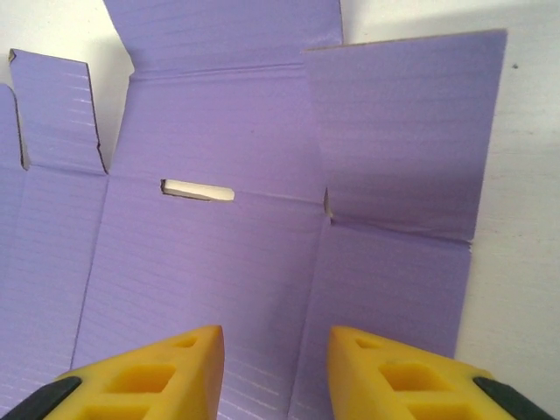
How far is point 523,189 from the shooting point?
2.96 inches

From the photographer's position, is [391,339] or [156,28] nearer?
[391,339]

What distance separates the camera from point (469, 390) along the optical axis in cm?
6.0

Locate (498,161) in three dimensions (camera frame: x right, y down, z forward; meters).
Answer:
(0.050, -0.011, 0.078)

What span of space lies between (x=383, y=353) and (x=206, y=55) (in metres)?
0.105

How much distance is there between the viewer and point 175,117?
0.124 meters

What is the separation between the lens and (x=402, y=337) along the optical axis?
0.281 ft

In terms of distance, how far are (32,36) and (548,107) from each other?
0.247 metres

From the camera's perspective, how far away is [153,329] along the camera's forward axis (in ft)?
0.409

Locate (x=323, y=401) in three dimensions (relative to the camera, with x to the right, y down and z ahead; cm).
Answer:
(1.1, 5.3, 9.3)

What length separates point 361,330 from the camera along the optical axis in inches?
3.56

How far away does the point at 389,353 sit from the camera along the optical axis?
0.074 metres

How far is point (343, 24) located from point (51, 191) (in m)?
0.141

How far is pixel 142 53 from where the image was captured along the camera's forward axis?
12.8 centimetres

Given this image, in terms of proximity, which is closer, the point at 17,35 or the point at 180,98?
the point at 180,98

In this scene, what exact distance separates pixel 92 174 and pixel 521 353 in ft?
0.505

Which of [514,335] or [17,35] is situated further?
[17,35]
